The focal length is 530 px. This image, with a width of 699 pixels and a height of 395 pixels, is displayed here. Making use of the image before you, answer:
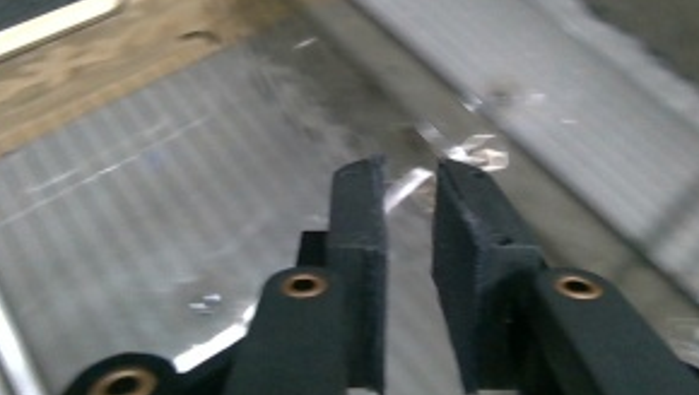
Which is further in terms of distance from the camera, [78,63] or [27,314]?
[78,63]

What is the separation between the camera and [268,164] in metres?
0.235

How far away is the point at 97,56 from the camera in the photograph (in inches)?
9.40

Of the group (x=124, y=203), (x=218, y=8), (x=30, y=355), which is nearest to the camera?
(x=30, y=355)

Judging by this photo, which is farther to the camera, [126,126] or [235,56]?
[235,56]

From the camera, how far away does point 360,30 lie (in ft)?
0.588

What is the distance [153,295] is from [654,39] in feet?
0.903

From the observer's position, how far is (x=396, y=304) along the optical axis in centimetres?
20.9

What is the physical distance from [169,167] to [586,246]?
6.70 inches

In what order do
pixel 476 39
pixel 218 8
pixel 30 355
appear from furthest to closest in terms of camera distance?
pixel 476 39, pixel 218 8, pixel 30 355

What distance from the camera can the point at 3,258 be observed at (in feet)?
0.680

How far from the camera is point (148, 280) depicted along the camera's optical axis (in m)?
0.207

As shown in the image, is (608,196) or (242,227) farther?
(608,196)

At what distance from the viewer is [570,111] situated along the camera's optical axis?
10.35 inches

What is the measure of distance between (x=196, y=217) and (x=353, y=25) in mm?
103

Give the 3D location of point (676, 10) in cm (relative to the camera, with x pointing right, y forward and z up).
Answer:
(16.2, 25.0, 9.3)

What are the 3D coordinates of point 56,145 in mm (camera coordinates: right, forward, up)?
(-129, 232, 23)

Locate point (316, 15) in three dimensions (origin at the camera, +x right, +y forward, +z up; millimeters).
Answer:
(-12, 184, 65)

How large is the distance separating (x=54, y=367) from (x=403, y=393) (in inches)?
4.93

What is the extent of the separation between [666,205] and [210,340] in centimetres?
21.0

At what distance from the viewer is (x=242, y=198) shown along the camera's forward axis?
22.6 cm

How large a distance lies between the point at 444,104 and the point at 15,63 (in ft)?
0.590

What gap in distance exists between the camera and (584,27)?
0.290m
